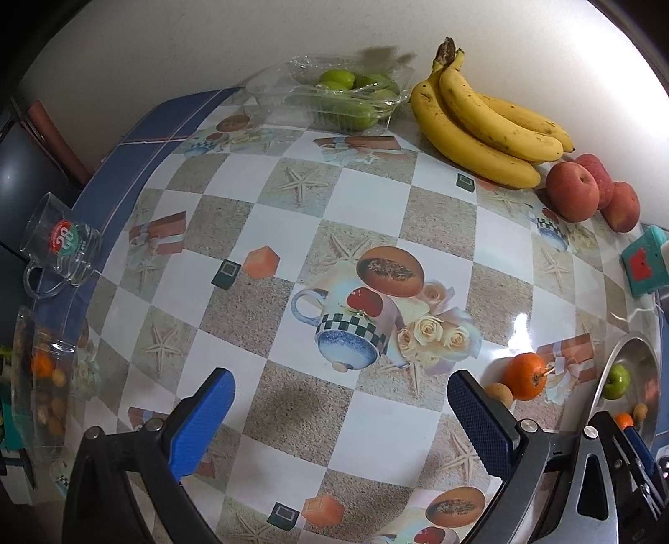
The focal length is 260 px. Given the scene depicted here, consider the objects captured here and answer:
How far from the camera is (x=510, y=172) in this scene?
0.660ft

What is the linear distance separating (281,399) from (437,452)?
12.1cm

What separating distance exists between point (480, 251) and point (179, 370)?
274 millimetres

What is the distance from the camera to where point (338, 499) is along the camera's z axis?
0.143 meters

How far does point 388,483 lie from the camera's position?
0.146 meters

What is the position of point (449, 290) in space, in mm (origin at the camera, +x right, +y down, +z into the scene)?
(87, -3, 190)

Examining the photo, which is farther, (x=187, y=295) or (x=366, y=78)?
(x=366, y=78)

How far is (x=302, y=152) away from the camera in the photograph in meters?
0.240

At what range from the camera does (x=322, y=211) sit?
215 millimetres

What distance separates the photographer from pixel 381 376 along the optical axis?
173 mm

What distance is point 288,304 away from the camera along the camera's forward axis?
0.192 m

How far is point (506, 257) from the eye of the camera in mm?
194

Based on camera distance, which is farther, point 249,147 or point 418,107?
point 249,147

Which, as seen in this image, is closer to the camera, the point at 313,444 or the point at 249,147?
the point at 313,444

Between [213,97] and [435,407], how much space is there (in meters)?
0.548

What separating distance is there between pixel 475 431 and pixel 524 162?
10.68 inches

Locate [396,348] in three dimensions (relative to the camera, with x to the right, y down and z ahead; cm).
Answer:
(4.1, 3.9, 17.9)
